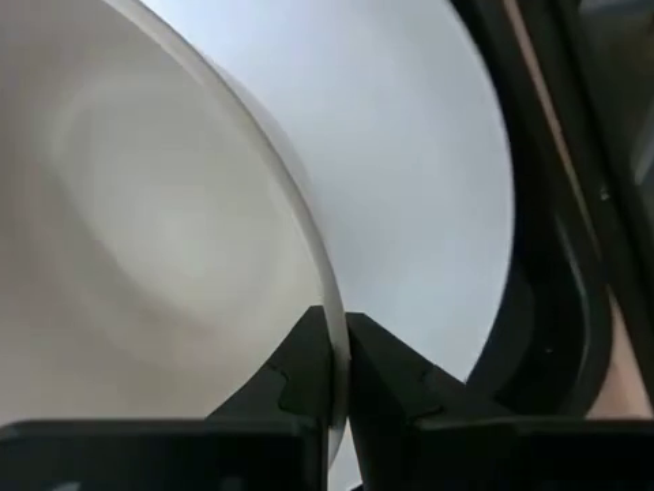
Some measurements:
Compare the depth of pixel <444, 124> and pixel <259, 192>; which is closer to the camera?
Pixel <259, 192>
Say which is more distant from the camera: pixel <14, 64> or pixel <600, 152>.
Pixel <600, 152>
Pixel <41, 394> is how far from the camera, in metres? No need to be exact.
0.14 m
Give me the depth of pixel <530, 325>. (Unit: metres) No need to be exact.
0.21 m
